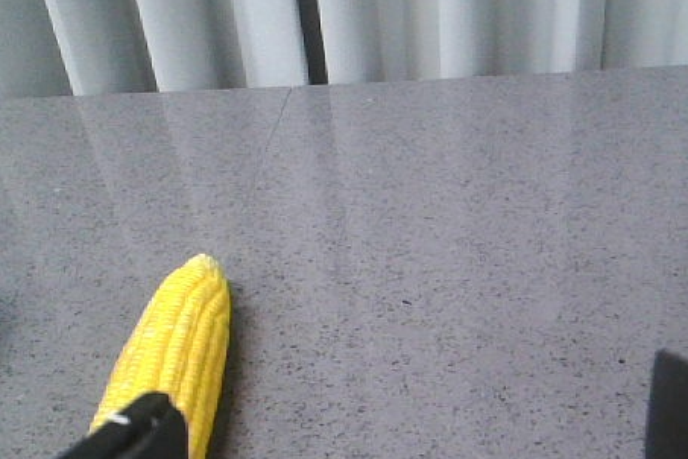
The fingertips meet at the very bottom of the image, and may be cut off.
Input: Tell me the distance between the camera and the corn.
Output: about 347 mm
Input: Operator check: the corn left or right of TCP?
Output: left
